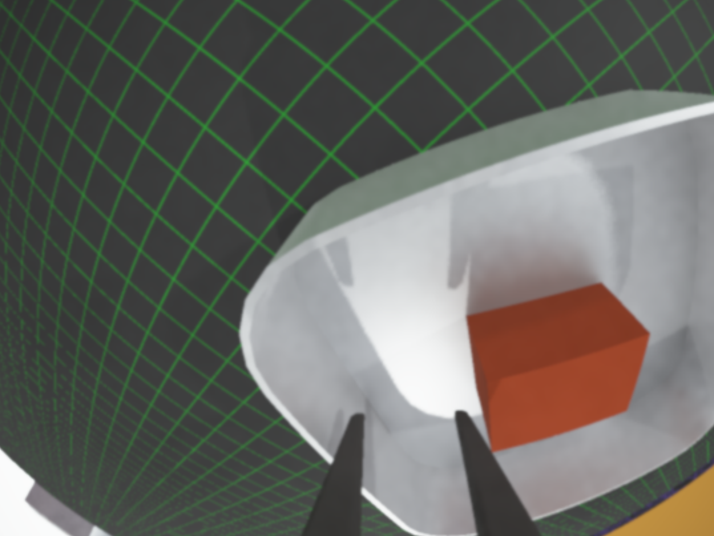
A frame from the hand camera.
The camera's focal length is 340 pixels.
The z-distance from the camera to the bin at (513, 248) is 12.1 centimetres.
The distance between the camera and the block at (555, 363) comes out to 9.6 centimetres.
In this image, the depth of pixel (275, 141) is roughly 11.5 centimetres.
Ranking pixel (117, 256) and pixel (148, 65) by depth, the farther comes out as pixel (117, 256).
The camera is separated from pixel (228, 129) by 11.3 centimetres.
